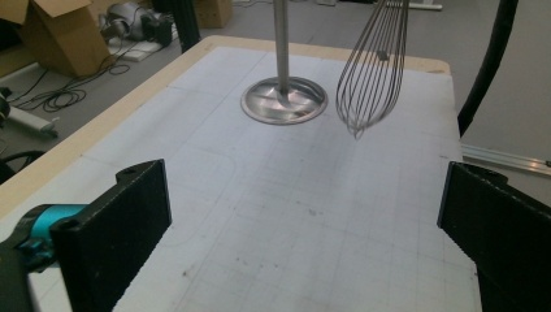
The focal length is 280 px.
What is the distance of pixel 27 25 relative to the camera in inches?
69.04

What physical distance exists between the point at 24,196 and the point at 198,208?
23.3 centimetres

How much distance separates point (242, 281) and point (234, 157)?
0.565 feet

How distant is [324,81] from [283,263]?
0.362 meters

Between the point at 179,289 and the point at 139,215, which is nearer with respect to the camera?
the point at 139,215

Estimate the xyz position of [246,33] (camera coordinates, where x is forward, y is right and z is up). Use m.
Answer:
(2.368, -0.247, 1.034)

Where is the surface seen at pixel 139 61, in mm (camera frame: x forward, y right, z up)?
(2097, -1016, 705)

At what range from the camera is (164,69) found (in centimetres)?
63.8

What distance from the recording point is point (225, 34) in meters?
2.371

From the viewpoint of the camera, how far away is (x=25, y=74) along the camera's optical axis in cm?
201.5

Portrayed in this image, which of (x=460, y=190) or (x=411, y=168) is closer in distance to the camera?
(x=460, y=190)

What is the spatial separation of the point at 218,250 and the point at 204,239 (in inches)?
0.84

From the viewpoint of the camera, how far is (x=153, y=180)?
0.083 m

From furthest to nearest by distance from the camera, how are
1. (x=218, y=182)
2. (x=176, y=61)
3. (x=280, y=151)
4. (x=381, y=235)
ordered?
(x=176, y=61), (x=280, y=151), (x=218, y=182), (x=381, y=235)

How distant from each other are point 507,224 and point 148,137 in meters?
0.449

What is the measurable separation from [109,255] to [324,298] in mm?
234

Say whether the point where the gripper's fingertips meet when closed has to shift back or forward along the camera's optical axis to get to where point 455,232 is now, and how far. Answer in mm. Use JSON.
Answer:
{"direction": "back", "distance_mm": 40}

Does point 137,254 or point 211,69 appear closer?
point 137,254

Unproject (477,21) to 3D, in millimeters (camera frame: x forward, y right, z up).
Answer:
(2305, 1664, 1109)

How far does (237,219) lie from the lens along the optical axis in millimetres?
320

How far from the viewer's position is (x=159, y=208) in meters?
0.085

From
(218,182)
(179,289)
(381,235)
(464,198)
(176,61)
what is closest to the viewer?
(464,198)

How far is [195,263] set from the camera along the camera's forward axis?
11.21 inches

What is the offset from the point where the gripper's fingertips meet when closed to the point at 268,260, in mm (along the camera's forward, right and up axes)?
(170, -17, -98)

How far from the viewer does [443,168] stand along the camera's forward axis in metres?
0.362

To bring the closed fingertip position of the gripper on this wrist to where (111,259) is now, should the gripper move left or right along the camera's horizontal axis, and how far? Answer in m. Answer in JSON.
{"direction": "left", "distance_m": 0.047}

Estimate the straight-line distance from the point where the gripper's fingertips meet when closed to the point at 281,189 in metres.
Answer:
0.237
